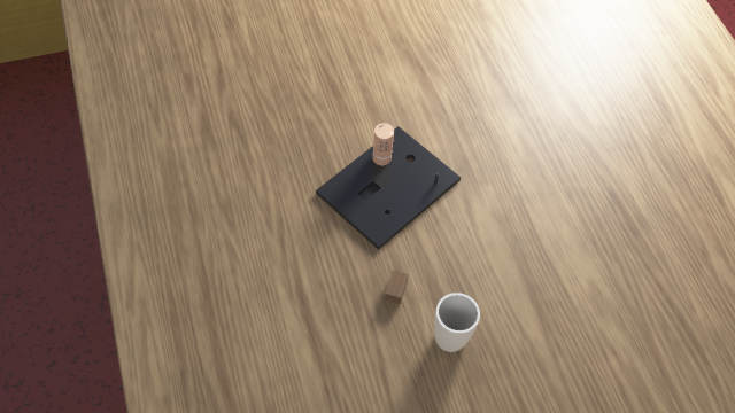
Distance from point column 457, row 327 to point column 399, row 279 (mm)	96
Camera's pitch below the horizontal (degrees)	58
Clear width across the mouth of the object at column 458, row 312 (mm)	46
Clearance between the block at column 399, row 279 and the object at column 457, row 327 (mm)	55
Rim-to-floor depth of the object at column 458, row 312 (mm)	73
